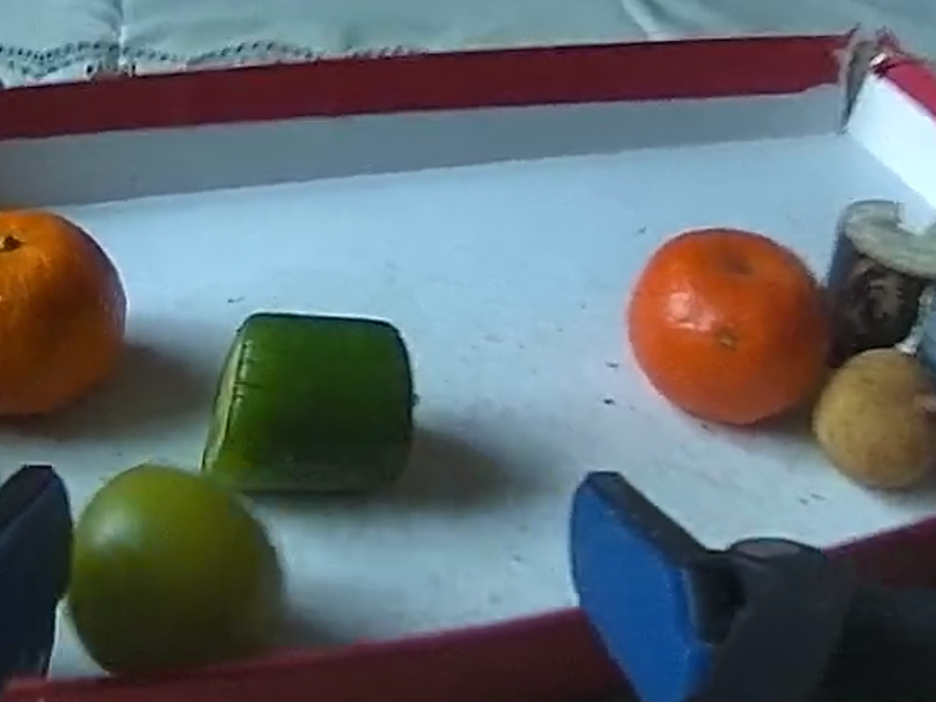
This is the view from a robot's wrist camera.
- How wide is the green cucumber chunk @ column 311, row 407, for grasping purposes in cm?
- 3.6 centimetres.
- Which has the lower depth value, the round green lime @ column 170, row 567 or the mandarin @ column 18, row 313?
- The round green lime.
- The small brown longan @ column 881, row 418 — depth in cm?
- 21.2 centimetres.
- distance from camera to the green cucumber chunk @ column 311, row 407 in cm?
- 20.3 centimetres.
